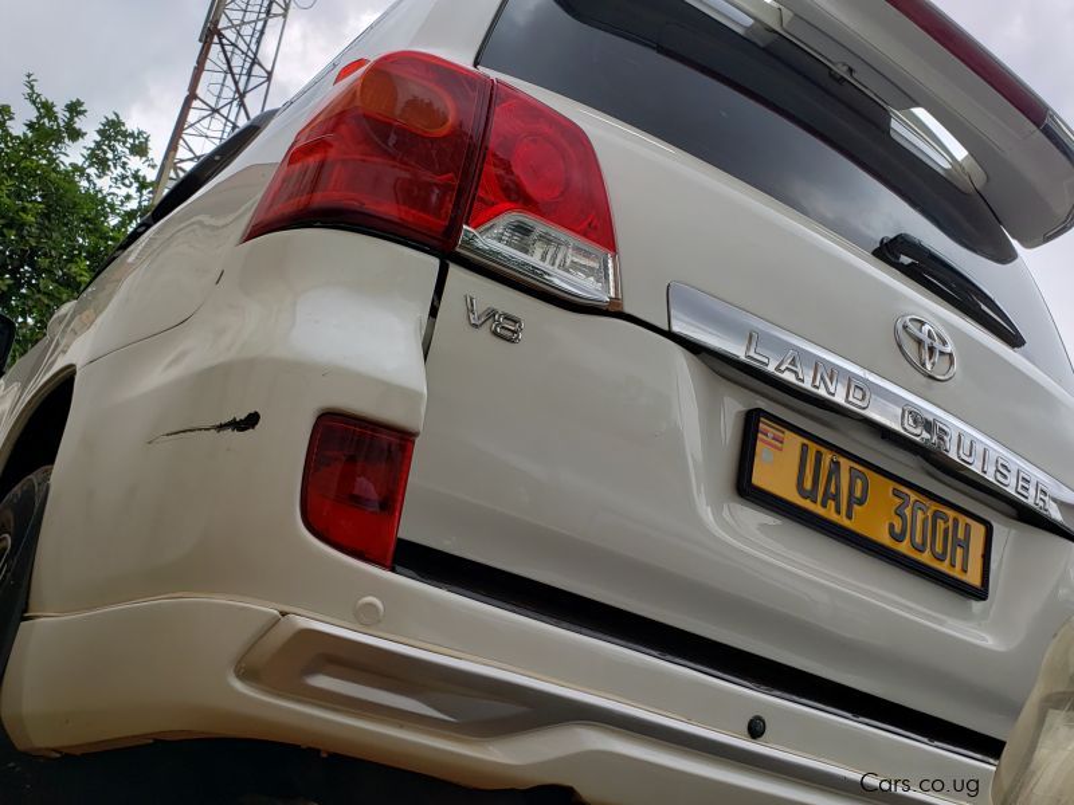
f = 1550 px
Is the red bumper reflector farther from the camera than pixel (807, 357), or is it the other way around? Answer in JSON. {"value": "pixel (807, 357)"}
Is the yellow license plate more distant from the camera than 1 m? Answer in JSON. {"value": true}
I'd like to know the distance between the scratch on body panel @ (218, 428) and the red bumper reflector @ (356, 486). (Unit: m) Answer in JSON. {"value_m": 0.20}
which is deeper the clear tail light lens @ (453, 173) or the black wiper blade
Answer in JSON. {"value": "black wiper blade"}
